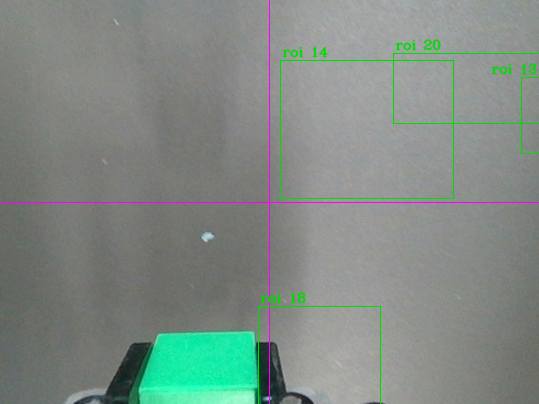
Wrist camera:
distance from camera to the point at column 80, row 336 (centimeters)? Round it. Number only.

28

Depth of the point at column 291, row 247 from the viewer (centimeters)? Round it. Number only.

26

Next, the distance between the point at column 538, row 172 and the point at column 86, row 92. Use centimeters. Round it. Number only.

24

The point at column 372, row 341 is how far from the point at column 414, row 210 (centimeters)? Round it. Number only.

8

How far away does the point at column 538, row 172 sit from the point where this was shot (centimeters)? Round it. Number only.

25

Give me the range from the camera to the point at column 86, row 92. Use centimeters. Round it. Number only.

25

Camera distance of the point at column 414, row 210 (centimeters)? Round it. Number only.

25

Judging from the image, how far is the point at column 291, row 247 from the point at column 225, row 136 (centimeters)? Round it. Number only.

7

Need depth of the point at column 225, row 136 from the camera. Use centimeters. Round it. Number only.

25

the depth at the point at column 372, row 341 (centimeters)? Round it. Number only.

27

